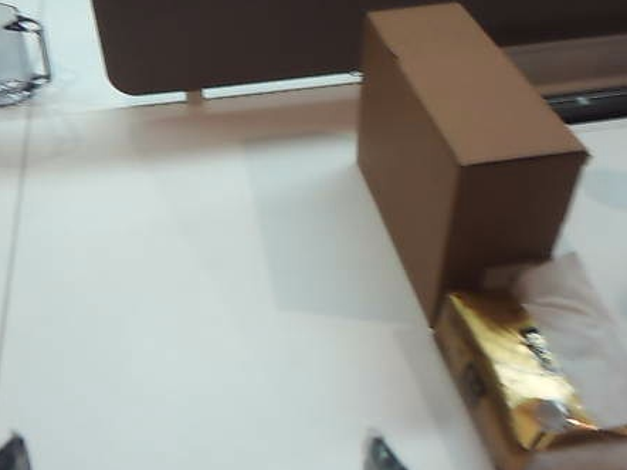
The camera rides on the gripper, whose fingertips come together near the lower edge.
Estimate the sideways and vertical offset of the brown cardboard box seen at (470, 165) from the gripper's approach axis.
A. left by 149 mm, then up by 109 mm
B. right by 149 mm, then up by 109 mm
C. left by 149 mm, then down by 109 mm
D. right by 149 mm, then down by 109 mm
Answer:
D. right by 149 mm, then down by 109 mm
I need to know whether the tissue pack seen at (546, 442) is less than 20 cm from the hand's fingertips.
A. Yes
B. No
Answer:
B. No
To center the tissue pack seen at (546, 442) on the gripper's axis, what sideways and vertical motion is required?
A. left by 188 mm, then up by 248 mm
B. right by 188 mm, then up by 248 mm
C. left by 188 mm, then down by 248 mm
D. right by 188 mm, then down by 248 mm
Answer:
D. right by 188 mm, then down by 248 mm
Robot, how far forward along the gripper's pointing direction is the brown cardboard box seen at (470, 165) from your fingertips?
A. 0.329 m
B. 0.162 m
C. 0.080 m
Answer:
A. 0.329 m
